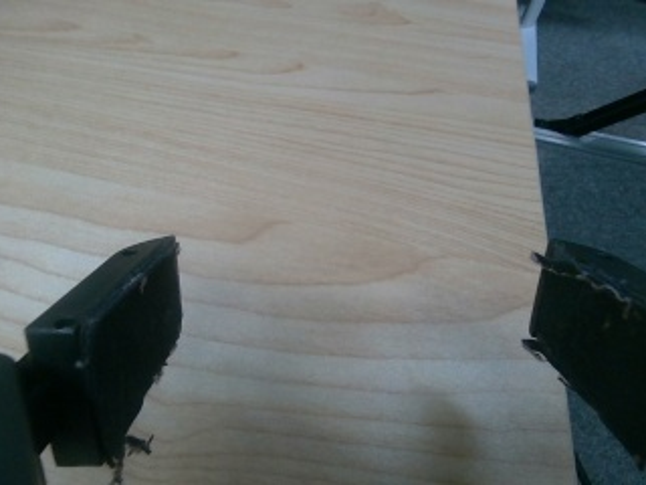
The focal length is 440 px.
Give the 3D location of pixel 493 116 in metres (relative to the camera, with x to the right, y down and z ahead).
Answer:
(0.078, -0.058, 0.203)

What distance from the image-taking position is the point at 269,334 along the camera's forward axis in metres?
0.128

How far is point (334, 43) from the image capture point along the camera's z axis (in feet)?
0.756

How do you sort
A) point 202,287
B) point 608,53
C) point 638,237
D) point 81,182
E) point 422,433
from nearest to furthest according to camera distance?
1. point 422,433
2. point 202,287
3. point 81,182
4. point 638,237
5. point 608,53

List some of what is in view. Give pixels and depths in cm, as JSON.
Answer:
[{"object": "grey floor", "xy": [634, 215], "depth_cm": 99.3}]

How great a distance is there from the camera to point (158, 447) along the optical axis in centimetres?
10.8

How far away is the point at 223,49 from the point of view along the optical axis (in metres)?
0.219

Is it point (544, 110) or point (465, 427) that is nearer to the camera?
point (465, 427)

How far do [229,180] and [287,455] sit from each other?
9.8 centimetres

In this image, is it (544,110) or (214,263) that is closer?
(214,263)

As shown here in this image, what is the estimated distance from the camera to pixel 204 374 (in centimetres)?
12.0

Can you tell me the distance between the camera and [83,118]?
0.588ft

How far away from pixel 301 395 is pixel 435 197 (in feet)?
0.297

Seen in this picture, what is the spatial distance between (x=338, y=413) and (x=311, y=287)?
0.128 ft

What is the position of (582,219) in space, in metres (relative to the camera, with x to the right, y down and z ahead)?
(0.572, -0.051, 0.978)

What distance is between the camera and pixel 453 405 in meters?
0.121

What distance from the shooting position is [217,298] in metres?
0.134
